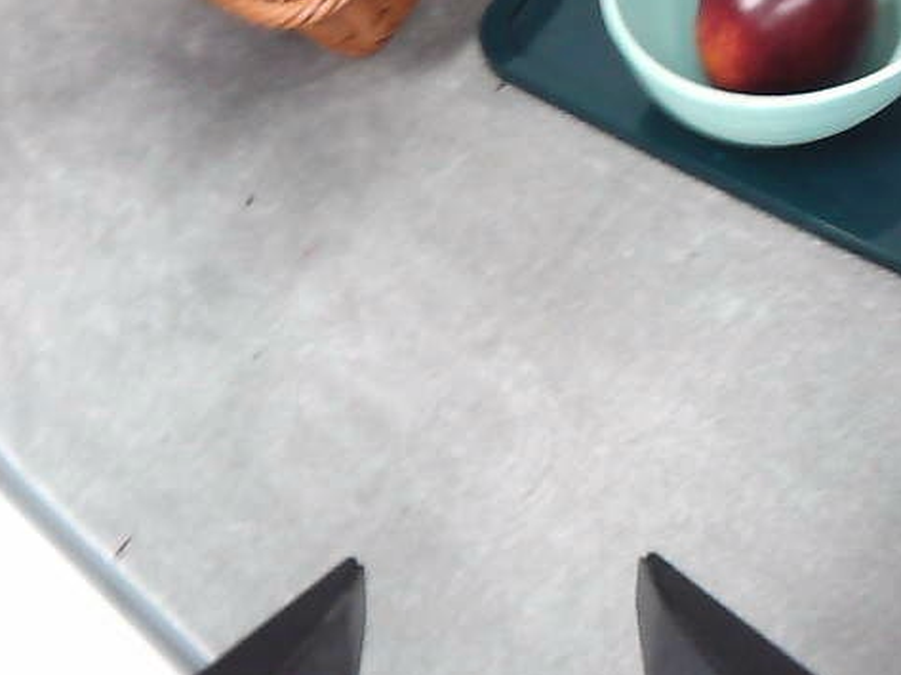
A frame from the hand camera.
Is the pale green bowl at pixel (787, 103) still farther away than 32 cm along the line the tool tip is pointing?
No.

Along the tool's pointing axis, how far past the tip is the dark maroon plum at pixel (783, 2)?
7.9 in.

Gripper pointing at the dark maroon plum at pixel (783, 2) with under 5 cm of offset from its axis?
No.

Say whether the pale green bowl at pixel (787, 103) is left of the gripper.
No.

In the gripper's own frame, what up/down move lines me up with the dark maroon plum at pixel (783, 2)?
Up 3.3 in.

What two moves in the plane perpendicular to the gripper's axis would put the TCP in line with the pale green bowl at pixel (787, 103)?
Right 3.5 in, then up 2.2 in.

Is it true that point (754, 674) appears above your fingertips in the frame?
No.

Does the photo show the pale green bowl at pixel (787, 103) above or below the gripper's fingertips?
Above.

